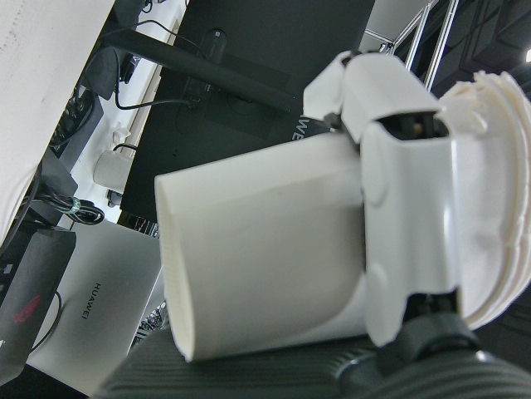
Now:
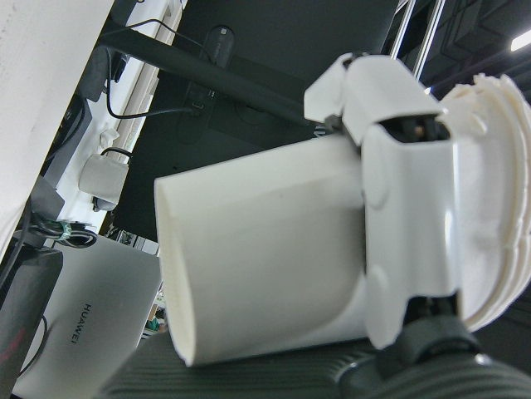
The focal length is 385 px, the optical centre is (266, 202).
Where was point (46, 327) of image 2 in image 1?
[61, 304]
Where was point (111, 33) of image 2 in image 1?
[114, 32]
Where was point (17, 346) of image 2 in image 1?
[32, 312]
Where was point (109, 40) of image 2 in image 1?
[115, 40]
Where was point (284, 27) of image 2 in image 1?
[271, 28]
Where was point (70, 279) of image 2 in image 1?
[82, 261]
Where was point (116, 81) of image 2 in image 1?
[126, 82]
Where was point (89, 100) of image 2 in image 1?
[100, 97]
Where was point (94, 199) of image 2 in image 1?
[109, 192]
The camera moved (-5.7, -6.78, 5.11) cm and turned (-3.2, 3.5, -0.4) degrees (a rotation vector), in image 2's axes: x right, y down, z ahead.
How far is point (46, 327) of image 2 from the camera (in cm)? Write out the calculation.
Same point in image 1: (61, 304)
Lens distortion: small
With the camera's turn undone = (61, 304) rotated by (3.2, -3.5, 0.4) degrees = (32, 283)
Parallax in y = 283 − 327 = -44 px
Pixels from centre = 283 − 202 = 81 px
Depth = (focal length × move down − pixels from centre × move ahead) / parallax = (385 × (-6.78) − 81 × 5.11) / (-44) = (-2610.3 − 413.91) / (-44) = -3024.21 / (-44) = 68.7 cm
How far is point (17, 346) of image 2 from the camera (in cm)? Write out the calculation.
Same point in image 1: (32, 312)
Lens distortion: small
With the camera's turn undone = (32, 312) rotated by (3.2, -3.5, 0.4) degrees = (2, 291)
Parallax in y = 291 − 346 = -55 px
Pixels from centre = 291 − 202 = 89 px
Depth = (focal length × move down − pixels from centre × move ahead) / parallax = (385 × (-6.78) − 89 × 5.11) / (-55) = (-2610.3 − 454.79) / (-55) = -3065.09 / (-55) = 55.7 cm
